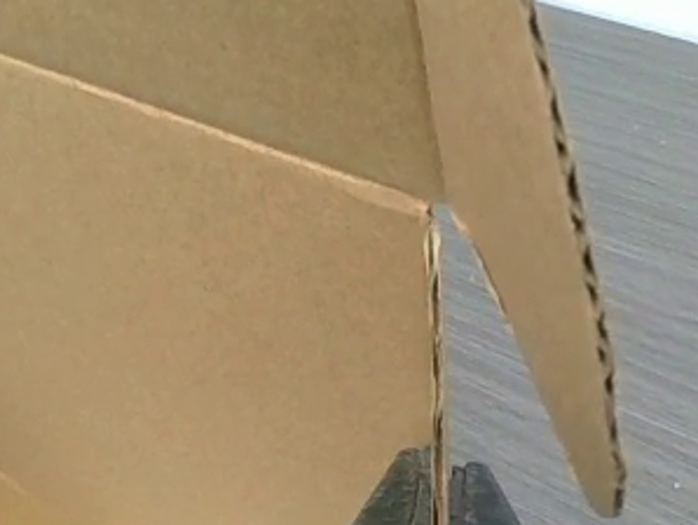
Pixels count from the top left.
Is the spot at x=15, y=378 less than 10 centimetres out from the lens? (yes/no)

No.

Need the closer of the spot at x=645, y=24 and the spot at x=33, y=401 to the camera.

The spot at x=33, y=401, by the look of it.

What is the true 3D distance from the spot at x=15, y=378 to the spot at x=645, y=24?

Approximately 51.7 centimetres.

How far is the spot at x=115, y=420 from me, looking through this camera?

Its depth is about 22.7 centimetres.

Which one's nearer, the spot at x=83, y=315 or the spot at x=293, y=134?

The spot at x=293, y=134 sits closer.

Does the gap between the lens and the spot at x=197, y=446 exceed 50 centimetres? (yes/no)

No.

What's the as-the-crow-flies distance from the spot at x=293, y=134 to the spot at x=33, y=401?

Roughly 15.8 centimetres.

